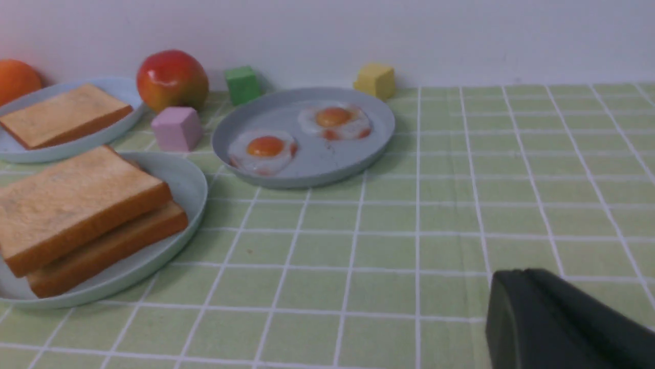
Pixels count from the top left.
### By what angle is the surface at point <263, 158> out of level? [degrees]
4

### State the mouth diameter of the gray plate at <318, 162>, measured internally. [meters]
0.178

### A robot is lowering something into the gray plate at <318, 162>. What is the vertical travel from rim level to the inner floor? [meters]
0.016

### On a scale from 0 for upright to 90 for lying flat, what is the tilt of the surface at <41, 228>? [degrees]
86

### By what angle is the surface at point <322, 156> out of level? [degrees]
1

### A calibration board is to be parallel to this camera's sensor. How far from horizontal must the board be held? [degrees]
55

